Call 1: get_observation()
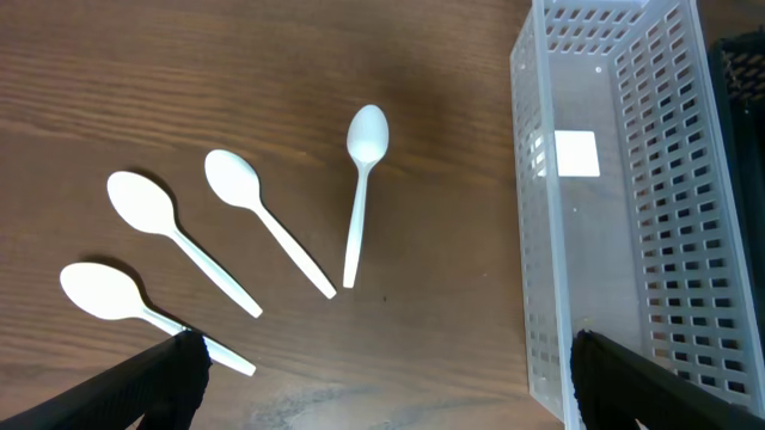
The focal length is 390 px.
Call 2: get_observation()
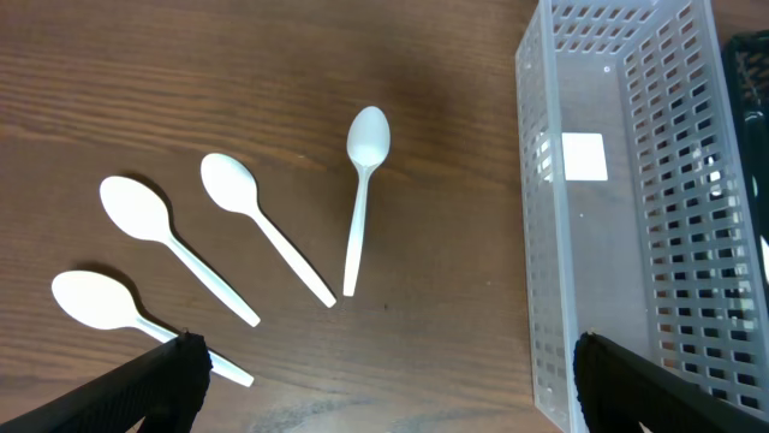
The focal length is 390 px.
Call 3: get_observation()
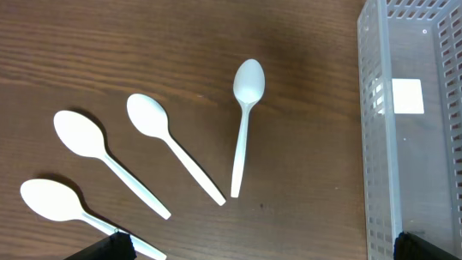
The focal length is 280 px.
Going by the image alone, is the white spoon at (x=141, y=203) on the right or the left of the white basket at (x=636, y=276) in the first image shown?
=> Left
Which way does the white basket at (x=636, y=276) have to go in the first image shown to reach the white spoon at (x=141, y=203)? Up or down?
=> Up
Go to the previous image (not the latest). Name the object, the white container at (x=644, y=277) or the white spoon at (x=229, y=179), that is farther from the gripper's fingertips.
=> The white container
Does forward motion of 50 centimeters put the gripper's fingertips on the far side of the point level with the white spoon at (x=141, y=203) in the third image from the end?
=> Yep
